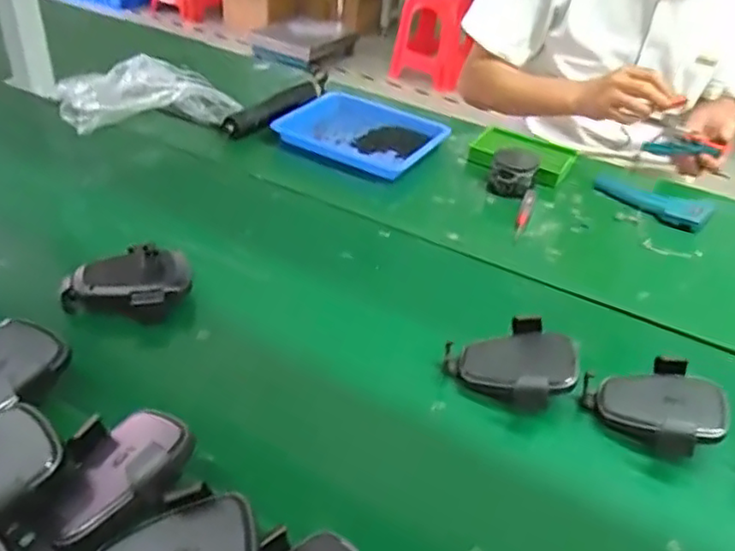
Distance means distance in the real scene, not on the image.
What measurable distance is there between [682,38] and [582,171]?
0.360 m

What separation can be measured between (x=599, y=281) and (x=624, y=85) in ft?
1.234

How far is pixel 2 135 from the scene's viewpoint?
1010 millimetres

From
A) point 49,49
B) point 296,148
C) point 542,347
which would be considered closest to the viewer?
point 542,347

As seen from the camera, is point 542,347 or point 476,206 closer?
point 542,347

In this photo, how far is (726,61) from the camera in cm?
112.2

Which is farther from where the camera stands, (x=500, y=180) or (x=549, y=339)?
(x=500, y=180)

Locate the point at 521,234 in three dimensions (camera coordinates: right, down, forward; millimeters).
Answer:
(192, -51, 785)

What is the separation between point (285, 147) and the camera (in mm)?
936

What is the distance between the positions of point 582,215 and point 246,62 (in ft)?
2.473

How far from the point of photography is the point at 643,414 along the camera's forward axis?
541mm

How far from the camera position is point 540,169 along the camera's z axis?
0.884 m

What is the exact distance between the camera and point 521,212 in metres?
0.821

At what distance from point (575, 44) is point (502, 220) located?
450 mm

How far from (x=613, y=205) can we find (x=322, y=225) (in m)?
0.401

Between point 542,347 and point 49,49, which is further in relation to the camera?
point 49,49

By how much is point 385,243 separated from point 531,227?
0.636 ft

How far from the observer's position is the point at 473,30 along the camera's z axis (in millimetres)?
1128

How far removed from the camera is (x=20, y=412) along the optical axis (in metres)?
0.453

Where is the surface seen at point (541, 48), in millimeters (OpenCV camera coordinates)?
(310, -404, 1120)

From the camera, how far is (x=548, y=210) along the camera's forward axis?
2.725 ft

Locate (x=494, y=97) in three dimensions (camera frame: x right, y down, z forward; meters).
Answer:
(0.217, -0.305, 1.081)

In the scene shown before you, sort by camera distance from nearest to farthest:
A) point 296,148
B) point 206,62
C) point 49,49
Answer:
point 296,148, point 49,49, point 206,62
